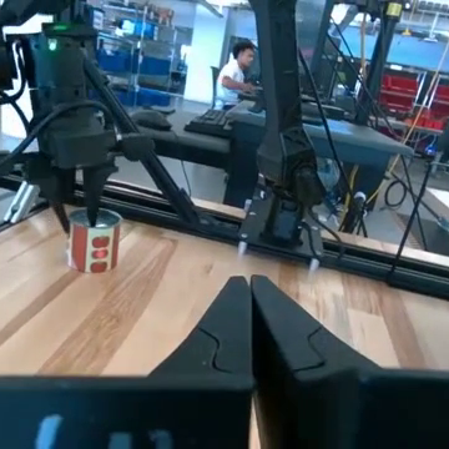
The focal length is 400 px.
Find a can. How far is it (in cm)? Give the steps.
Position in the image: (94, 242)
Edge pixels: (70, 240), (119, 242)
Size in pixels = √((119 - 70)² + (242 - 240)²) = 49 px
Actual size ≈ 5.6 cm
Depth = focal length · actual size / size in pixels = 400 · 5.6 / 49 = 45.7 cm
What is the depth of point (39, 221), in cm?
58.0
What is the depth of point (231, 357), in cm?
6.2
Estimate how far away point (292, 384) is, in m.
0.063
